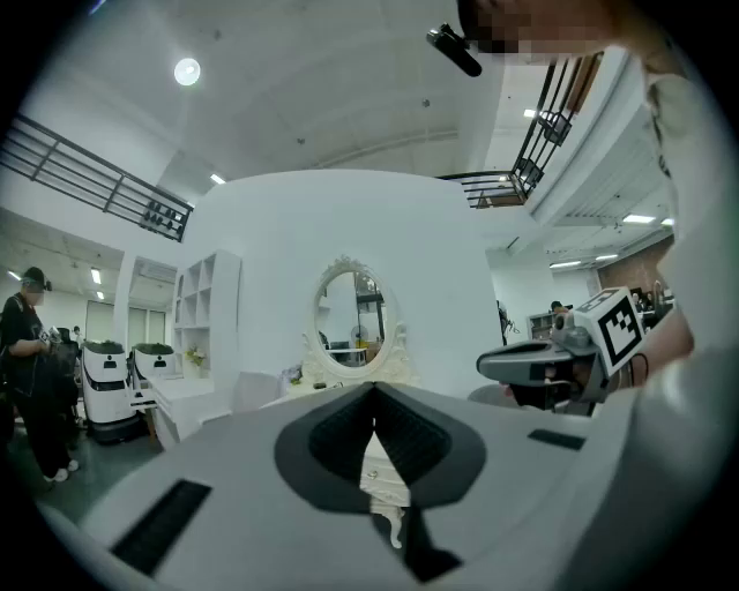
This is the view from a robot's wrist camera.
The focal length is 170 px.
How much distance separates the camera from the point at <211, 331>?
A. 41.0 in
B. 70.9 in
A. 41.0 in
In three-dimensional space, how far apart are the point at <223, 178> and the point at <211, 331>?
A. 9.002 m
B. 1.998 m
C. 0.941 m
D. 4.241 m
D. 4.241 m
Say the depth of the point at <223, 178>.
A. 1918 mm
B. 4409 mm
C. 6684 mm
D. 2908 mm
D. 2908 mm
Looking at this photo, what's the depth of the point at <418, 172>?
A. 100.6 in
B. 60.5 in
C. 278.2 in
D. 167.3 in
D. 167.3 in
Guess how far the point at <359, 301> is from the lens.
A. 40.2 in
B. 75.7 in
A. 40.2 in
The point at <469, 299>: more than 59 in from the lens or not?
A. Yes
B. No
B. No
